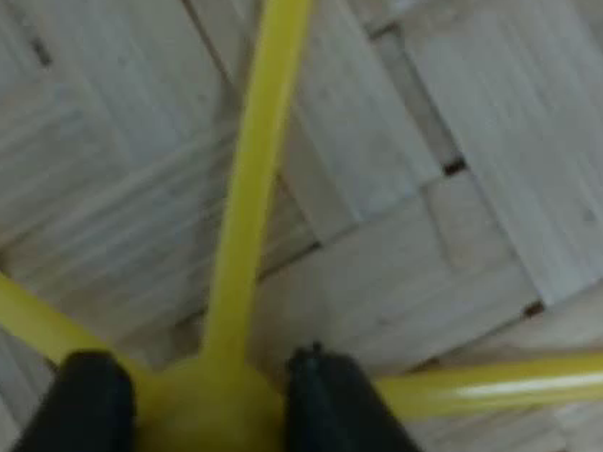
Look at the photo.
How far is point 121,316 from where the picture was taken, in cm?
12.9 cm
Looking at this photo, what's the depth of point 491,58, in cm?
12.4 cm
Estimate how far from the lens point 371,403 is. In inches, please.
4.2 in
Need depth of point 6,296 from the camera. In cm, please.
13.0 cm
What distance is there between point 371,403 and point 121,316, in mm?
33 mm
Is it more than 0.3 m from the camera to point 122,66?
no
